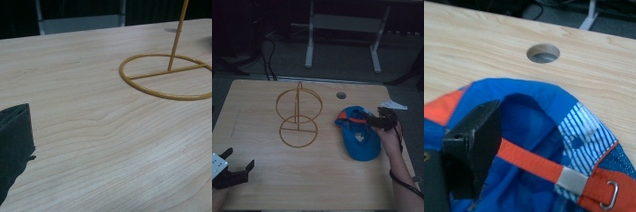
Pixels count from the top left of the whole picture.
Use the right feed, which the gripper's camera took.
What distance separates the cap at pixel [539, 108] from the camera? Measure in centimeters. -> Roughly 18 centimeters from the viewpoint.
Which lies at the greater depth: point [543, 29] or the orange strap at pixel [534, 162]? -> Point [543, 29] is more distant.
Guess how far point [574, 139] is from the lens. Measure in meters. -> Somewhere near 0.16 meters.
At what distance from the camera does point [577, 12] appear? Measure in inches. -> Close to 65 inches.
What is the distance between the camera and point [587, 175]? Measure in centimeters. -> Maybe 15 centimeters.
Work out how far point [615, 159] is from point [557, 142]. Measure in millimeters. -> roughly 51 millimeters
